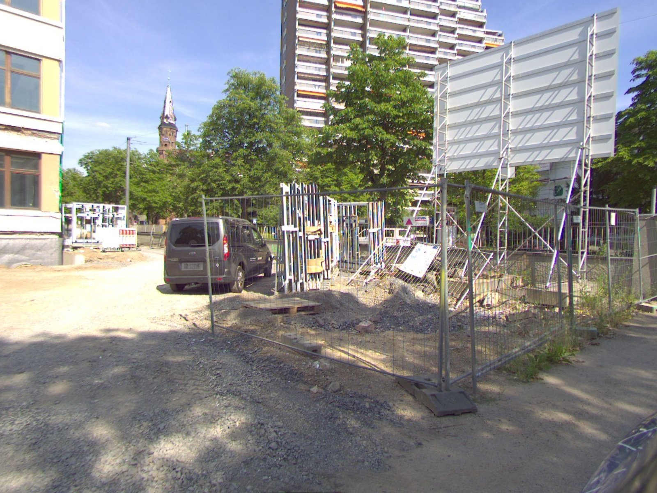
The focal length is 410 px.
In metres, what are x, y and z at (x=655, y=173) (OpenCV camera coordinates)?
(20.40, -4.39, 26.80)

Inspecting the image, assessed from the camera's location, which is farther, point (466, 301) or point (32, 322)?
point (466, 301)

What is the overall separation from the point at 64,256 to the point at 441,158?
1919cm

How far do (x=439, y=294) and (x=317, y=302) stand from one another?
4025mm

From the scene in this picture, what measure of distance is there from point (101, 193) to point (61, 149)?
120ft

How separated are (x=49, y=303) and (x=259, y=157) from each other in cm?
2335

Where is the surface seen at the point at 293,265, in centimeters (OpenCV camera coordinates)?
(-77, 39, 881)

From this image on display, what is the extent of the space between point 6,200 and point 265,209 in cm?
1807

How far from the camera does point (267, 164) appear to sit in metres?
27.5

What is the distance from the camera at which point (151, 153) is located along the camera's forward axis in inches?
1760

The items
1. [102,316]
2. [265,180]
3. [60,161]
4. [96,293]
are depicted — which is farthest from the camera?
[265,180]

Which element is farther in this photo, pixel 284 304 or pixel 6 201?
pixel 6 201

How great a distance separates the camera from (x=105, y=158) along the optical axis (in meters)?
50.5

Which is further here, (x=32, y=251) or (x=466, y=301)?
(x=32, y=251)

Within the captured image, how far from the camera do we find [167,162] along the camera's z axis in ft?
122

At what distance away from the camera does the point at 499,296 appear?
30.6ft

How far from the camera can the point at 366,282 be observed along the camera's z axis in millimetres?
11404

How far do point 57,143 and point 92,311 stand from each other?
14.6 meters

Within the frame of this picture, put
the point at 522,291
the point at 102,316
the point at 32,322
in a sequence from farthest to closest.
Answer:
1. the point at 522,291
2. the point at 102,316
3. the point at 32,322

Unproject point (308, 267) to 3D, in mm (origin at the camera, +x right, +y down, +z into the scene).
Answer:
(-464, 456, 9229)

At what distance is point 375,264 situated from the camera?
47.2ft

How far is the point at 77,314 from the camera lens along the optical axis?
23.1 feet

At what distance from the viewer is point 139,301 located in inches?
331
